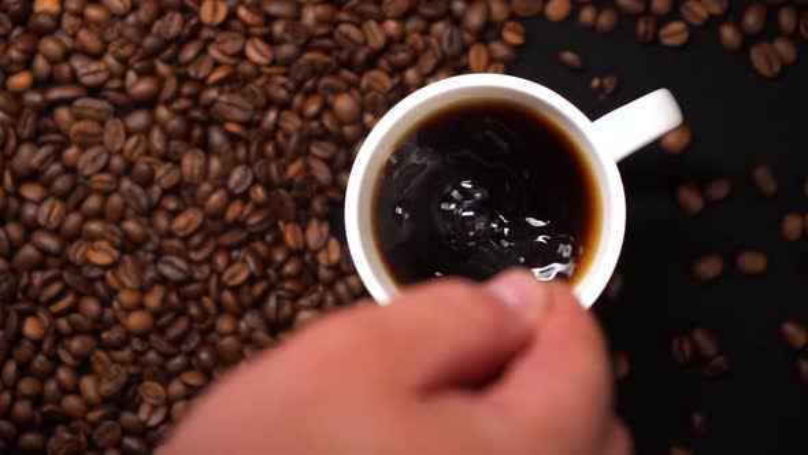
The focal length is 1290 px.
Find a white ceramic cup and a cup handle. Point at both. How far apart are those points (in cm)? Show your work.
White ceramic cup: at (543, 102), depth ≈ 40.6 cm
Cup handle: at (637, 124), depth ≈ 40.7 cm
Gap across the image ≈ 3.1 cm
Depth gap = 40.7 - 40.6 = 0.1 cm
Distance = √(gap across the image² + depth gap²) = √(3.1² + 0.1²) = 3.1 cm
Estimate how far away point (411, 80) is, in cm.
47.5
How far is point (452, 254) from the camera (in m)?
0.428
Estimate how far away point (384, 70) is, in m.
0.478
